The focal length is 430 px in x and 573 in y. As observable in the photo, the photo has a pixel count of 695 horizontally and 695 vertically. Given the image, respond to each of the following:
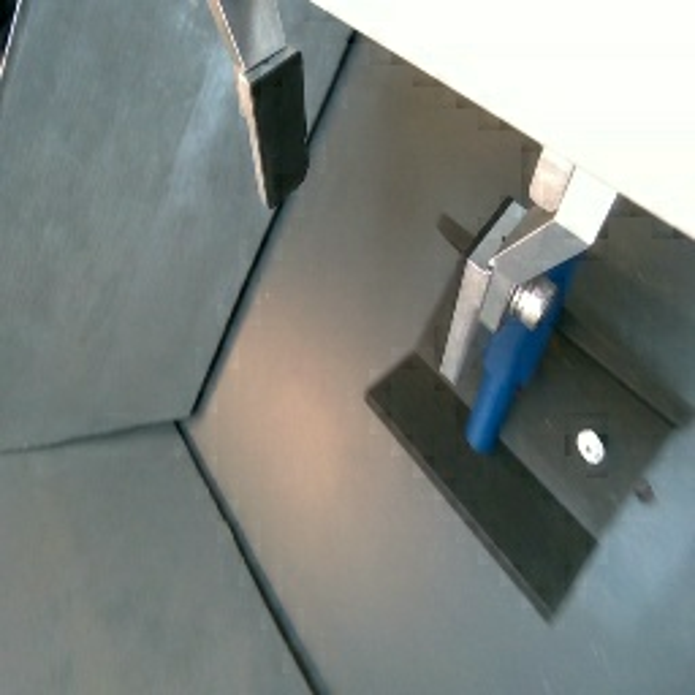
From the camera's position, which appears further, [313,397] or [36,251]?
[36,251]

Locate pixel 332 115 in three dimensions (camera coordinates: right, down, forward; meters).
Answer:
(-0.005, -0.131, 0.319)

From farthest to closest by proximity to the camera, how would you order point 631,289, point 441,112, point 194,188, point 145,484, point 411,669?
point 145,484 > point 194,188 > point 441,112 > point 411,669 > point 631,289

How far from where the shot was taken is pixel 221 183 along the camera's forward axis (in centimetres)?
32.8

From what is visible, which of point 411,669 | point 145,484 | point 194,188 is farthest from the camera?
point 145,484

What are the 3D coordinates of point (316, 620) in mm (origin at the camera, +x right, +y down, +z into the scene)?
(-16, 141, 290)

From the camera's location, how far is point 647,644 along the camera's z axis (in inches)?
7.47

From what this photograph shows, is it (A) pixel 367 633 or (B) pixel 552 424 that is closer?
(B) pixel 552 424

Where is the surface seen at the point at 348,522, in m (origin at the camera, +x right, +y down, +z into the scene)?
(0.006, 0.088, 0.282)

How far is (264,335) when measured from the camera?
1.115ft

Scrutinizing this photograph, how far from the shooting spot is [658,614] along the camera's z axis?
0.619ft

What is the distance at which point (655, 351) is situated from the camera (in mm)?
197

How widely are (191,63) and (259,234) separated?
104mm

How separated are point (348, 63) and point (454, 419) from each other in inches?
8.39

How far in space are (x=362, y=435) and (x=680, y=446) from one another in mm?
167

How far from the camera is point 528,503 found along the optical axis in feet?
0.680

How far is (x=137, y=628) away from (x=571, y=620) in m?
0.280

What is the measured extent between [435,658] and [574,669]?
0.236ft

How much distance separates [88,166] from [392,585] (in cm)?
31.8

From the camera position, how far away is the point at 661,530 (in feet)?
0.625

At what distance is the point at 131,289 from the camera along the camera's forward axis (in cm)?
34.5

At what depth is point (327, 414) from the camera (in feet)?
0.982

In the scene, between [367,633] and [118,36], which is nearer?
[367,633]
